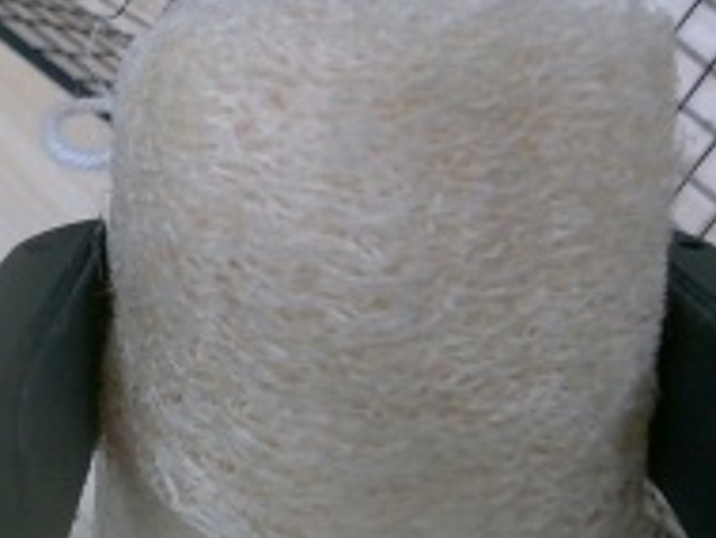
(1) Please tell me the depth of point <183, 149> as seen from the camera. Reply in plain English.
Solution: It's about 2.8 inches away.
(2) Point to the loofah sponge.
Solution: <388, 342>
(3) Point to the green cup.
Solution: There isn't a green cup in this view.
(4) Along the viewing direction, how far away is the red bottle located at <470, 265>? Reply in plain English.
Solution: This photo doesn't show any red bottle.
(5) distance from camera to point <210, 528>? Reply in plain English.
Solution: It's roughly 3.0 inches from the lens.
